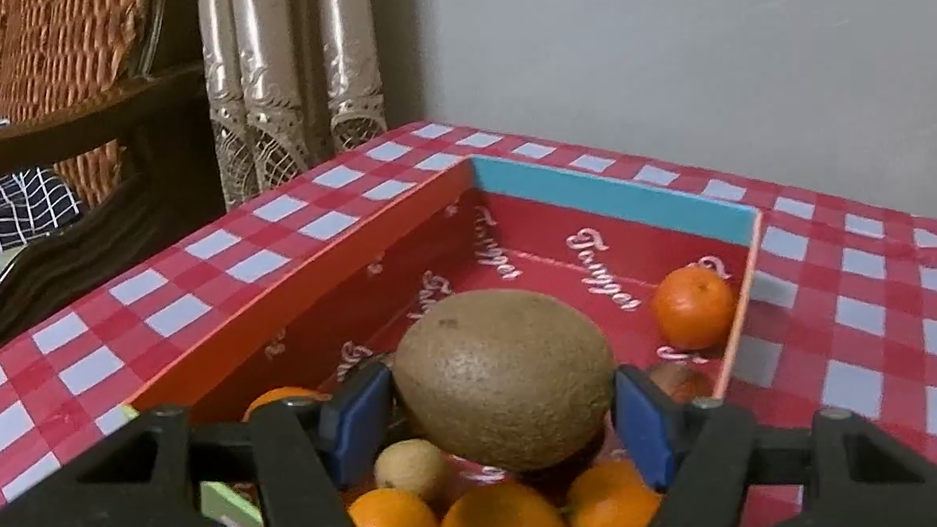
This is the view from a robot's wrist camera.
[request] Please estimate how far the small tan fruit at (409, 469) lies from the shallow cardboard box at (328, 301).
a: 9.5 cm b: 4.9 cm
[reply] a: 9.5 cm
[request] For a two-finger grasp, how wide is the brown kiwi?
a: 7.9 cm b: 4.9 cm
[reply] b: 4.9 cm
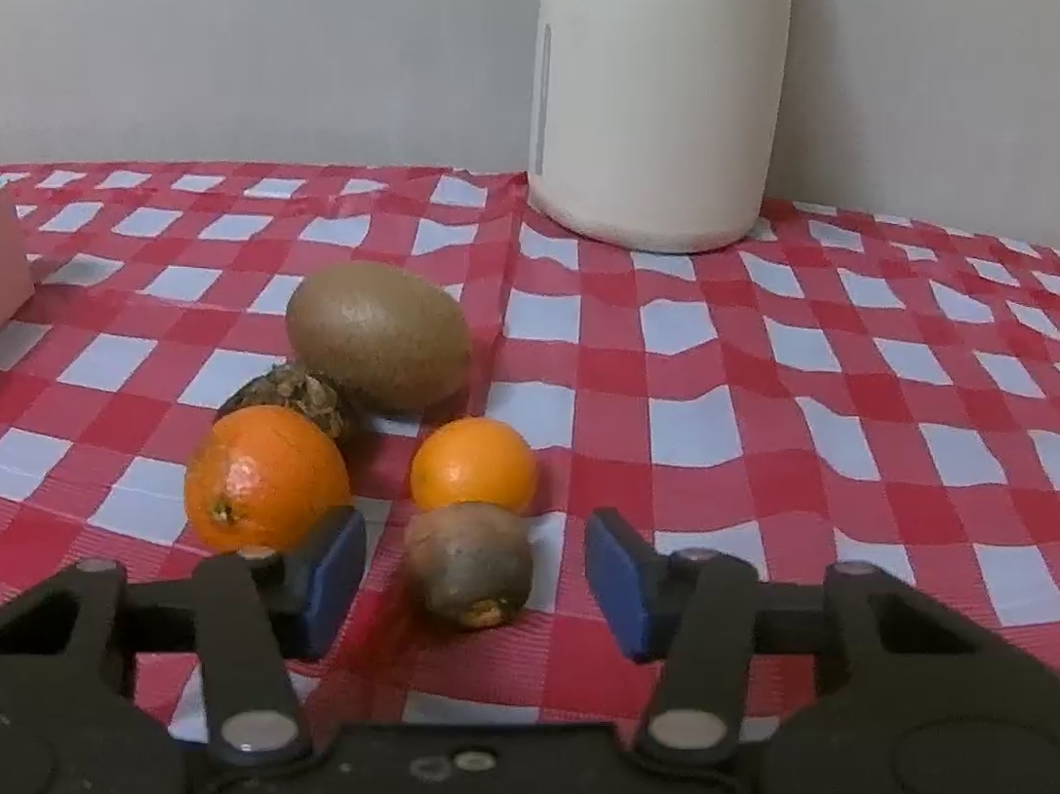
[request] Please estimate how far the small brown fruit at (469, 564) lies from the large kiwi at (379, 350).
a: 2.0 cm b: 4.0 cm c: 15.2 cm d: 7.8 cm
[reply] d: 7.8 cm
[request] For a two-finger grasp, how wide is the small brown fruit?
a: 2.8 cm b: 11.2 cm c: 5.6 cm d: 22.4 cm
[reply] a: 2.8 cm
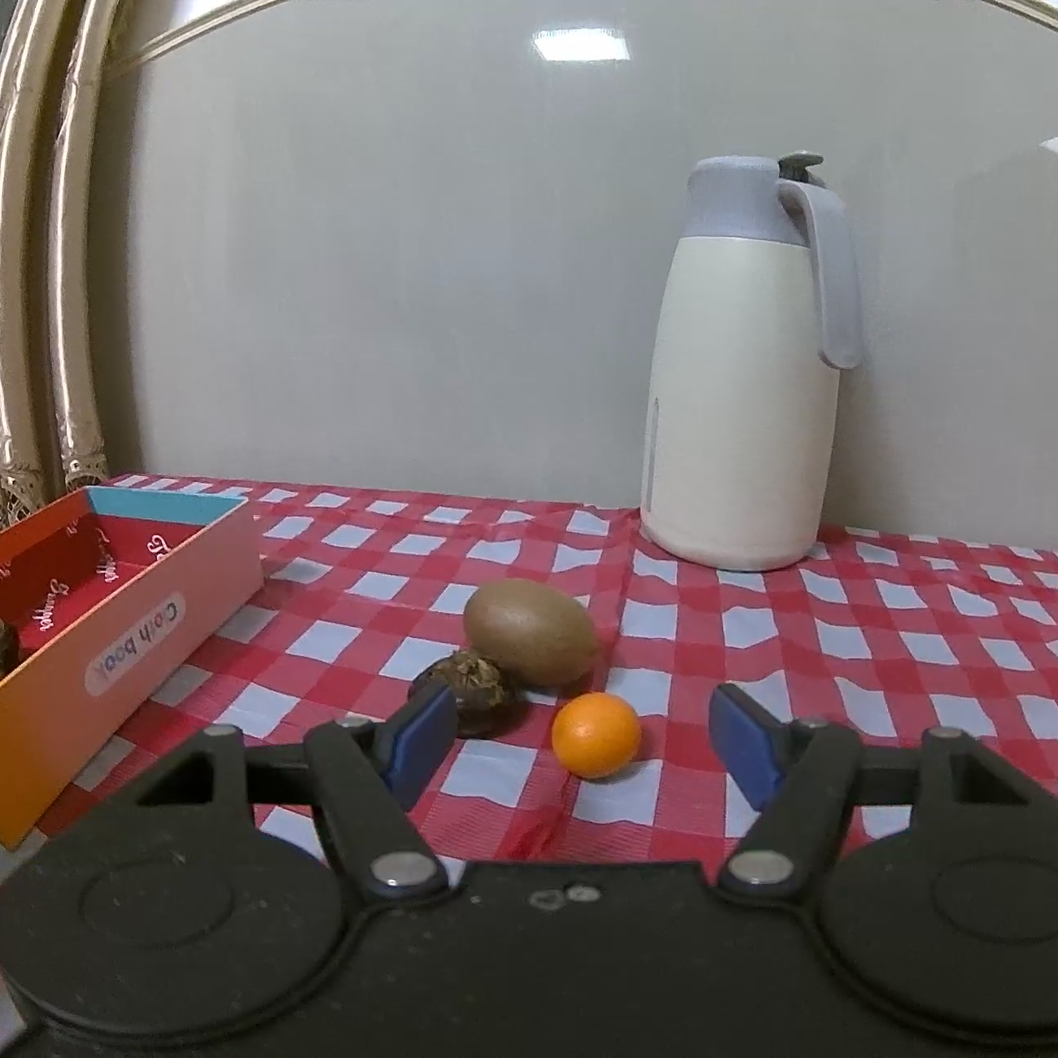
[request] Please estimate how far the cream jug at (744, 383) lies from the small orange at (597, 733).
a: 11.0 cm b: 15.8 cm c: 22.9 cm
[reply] c: 22.9 cm
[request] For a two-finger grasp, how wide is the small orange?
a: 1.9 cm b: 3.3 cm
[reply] b: 3.3 cm
